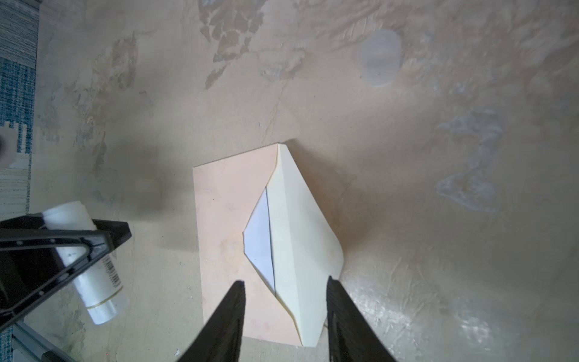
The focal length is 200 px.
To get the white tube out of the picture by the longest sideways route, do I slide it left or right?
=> right
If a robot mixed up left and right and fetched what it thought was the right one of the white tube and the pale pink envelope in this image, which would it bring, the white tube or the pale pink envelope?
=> the white tube
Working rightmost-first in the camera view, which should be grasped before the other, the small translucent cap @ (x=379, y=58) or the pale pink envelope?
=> the small translucent cap
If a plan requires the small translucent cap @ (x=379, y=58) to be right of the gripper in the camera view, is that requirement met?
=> yes
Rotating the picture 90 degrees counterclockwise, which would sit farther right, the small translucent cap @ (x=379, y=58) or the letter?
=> the letter
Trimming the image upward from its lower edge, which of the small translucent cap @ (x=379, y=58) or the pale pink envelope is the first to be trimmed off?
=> the pale pink envelope
